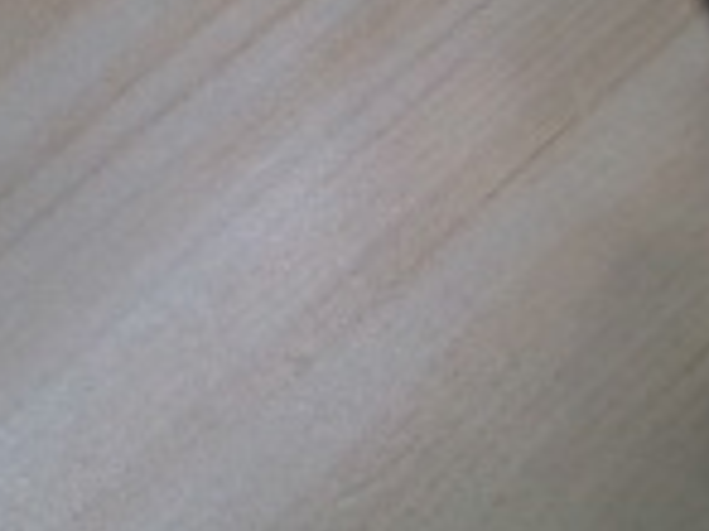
Operator: Estimate the camera's range to the spot at pixel x=518, y=16.
Robot: Approx. 13.1 centimetres
Operator: What depth does the camera see the spot at pixel x=195, y=79 at?
Robot: Approx. 11.9 centimetres
Operator: Looking at this photo, what's the depth of the spot at pixel x=436, y=422?
Robot: Approx. 10.8 centimetres
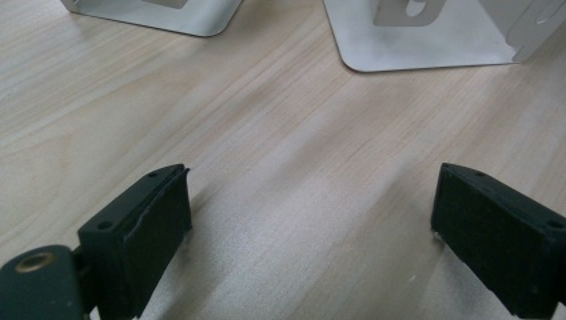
Operator: Estimate the camera's range to the spot at pixel x=498, y=115.
Robot: Approx. 12.4 centimetres
Operator: What depth does the camera see the spot at pixel x=483, y=306 at?
Robot: Approx. 8.9 centimetres
Operator: Looking at this photo, what's the depth of the spot at pixel x=231, y=24?
Robot: Approx. 15.0 centimetres
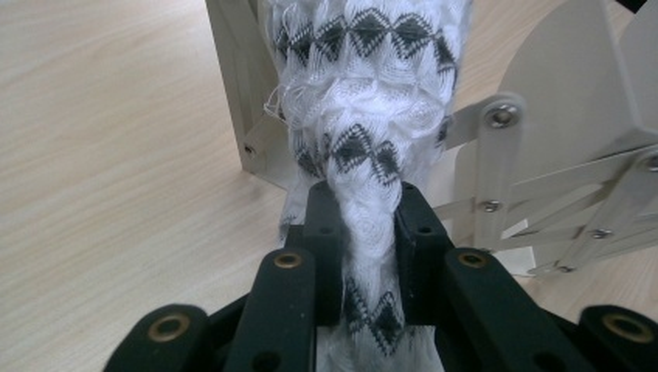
Operator: Estimate the camera's range to the spot at pixel x=61, y=191.
Robot: Approx. 22.3 centimetres
Operator: What depth does the camera see the spot at pixel x=325, y=275 at?
Robot: Approx. 7.7 centimetres
Operator: Looking at this photo, what's the depth of the spot at pixel x=90, y=65?
Robot: Approx. 27.2 centimetres
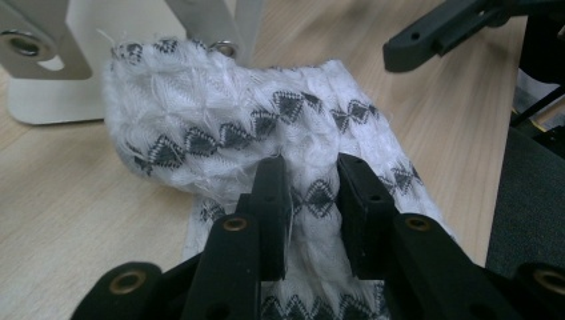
Operator: Estimate the camera's range to the spot at pixel x=41, y=263.
Robot: Approx. 9.2 centimetres
Operator: What depth does the camera see the spot at pixel x=80, y=92 at?
Robot: Approx. 11.7 centimetres
Operator: Looking at this photo, what's the depth of the spot at pixel x=316, y=171?
Robot: Approx. 8.9 centimetres
